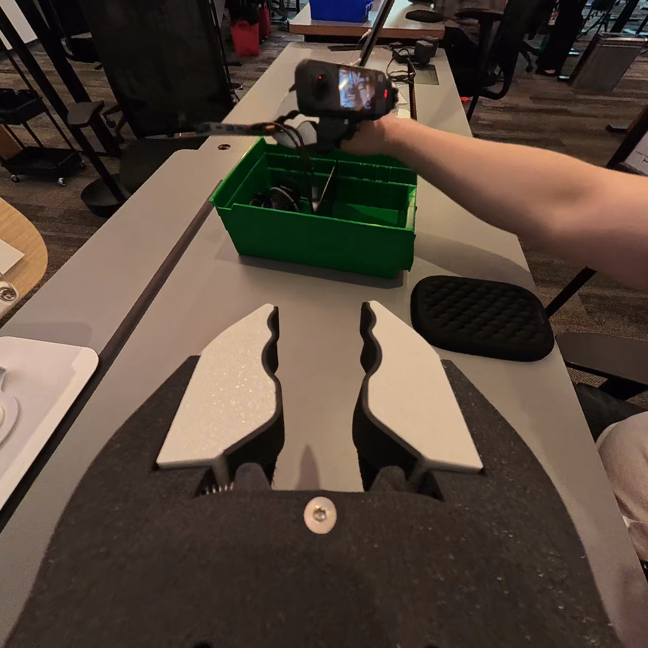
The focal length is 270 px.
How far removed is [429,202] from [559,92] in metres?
3.90

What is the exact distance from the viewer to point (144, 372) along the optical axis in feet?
1.12

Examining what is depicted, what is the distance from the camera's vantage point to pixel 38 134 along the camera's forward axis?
2295 mm

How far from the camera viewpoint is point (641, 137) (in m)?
0.56

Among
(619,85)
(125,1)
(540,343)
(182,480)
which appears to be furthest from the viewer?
(619,85)

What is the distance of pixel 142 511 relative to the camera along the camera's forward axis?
0.05m

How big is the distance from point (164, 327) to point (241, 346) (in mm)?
341

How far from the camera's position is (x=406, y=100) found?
948 millimetres

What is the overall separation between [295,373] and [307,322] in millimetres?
81

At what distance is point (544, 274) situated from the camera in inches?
55.90

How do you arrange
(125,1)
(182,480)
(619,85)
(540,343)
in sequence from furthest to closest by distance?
(619,85) > (125,1) > (540,343) > (182,480)

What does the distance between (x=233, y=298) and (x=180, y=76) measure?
1346 millimetres

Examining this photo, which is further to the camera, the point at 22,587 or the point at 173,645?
the point at 22,587

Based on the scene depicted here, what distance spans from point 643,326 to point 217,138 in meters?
1.89

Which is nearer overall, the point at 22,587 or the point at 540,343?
the point at 22,587

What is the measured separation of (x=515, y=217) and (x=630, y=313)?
1511 millimetres

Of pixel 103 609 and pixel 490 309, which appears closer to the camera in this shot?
pixel 103 609

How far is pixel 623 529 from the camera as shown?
25.8 cm

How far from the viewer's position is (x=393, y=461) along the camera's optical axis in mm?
67

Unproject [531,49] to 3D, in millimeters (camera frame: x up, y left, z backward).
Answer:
(3322, -2514, -3305)

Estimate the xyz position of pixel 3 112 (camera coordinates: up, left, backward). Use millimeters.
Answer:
(1167, 1772, -1506)

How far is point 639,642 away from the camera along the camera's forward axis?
21.7cm

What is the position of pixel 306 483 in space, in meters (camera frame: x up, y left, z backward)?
(-0.162, 0.018, -0.276)
